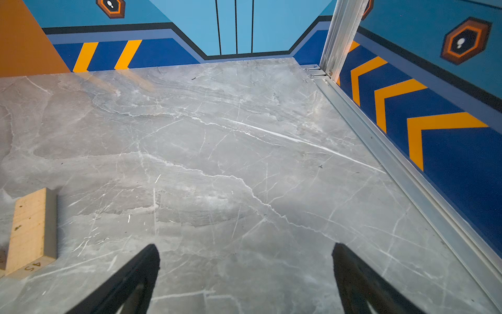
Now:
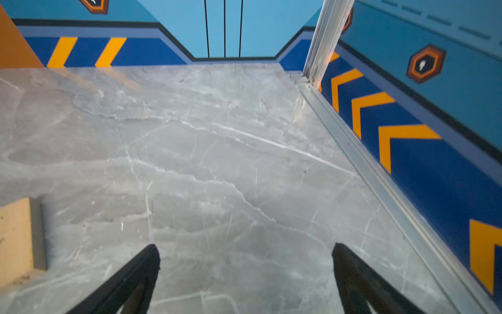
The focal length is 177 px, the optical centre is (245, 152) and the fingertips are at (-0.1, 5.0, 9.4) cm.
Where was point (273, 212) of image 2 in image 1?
[284, 208]
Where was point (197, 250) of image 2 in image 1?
[202, 246]
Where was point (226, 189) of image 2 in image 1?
[234, 184]
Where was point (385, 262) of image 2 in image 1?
[419, 270]
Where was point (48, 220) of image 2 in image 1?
[62, 210]
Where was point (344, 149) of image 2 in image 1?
[366, 142]
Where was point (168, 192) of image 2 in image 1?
[175, 186]
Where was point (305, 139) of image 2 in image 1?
[321, 132]
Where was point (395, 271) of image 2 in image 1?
[433, 281]
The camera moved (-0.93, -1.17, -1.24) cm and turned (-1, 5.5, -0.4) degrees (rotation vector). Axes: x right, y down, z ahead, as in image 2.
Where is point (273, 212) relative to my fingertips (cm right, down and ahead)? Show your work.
In image 1: (284, 208)
Lens distortion: small
Without the rotation = (284, 208) rotated by (1, -5.5, 0.4) degrees = (266, 204)
Shift in y = 204 - 212 = -8 px, too small to triangulate
Depth ~ 20.5 cm
Right of the camera ~ 3.3 cm
Down from the camera ~ 6.5 cm
Offset = (right, down, depth) - fingertips = (3.3, 6.5, 20.5) - (-0.1, 5.0, 9.4) = (3.4, 1.5, 11.1) cm
Would closing now pinch that exact spot? no
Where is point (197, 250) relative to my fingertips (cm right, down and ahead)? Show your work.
In image 1: (202, 246)
Lens distortion: small
Without the rotation = (202, 246) rotated by (1, -5.5, 0.4) degrees = (183, 244)
Shift in x = 183 - 197 = -14 px
Pixels from centre = 183 - 245 = -62 px
Depth = (focal length * move right - pixels from centre * move ahead) / shift = (177 * (-0.93) - (-62) * (-1.24)) / (-14) = (-164.61 - 76.88) / (-14) = -241.49 / (-14) = 17.2 cm
Right of the camera ~ -4.7 cm
Down from the camera ~ 9.0 cm
Offset = (right, down, depth) - fingertips = (-4.7, 9.0, 17.2) - (-0.1, 5.0, 9.4) = (-4.6, 4.0, 7.8) cm
Would closing now pinch that exact spot? no
